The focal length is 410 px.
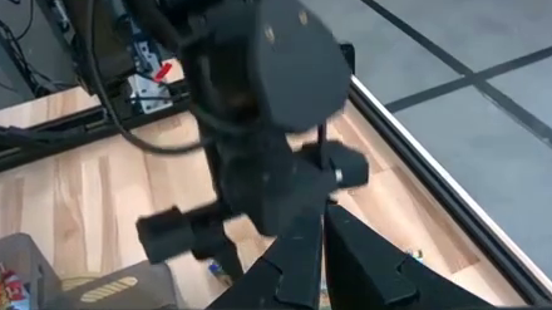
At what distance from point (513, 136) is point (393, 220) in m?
1.514

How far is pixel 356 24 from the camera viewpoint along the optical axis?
2545 mm

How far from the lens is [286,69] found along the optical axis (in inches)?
8.52

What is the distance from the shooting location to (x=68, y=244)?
21.95 inches

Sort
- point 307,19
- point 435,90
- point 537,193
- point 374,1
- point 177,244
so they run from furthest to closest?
point 374,1 → point 435,90 → point 537,193 → point 177,244 → point 307,19

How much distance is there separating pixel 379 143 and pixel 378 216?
134 millimetres

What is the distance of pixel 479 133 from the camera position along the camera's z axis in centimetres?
176.6

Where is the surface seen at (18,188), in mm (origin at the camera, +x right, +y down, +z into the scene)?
(-399, 53, 643)

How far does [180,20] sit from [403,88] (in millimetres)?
1939

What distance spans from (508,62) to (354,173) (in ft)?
7.150

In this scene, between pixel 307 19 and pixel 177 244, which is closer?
pixel 307 19

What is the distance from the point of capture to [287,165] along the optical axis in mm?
269

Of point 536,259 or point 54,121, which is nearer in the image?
point 54,121

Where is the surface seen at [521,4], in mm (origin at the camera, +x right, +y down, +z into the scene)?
(1544, -947, 2501)

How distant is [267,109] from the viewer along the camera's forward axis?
0.212 metres

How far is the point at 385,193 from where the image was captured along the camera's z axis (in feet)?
1.806

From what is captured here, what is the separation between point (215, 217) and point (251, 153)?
64 millimetres

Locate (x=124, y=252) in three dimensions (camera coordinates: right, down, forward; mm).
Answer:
(-196, 127, 536)

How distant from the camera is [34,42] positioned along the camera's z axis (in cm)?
225.2

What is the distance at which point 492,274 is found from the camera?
45.2 centimetres

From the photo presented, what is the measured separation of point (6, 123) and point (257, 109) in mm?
717

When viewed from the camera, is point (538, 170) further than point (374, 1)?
No

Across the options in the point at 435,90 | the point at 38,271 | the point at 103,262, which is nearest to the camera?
the point at 38,271
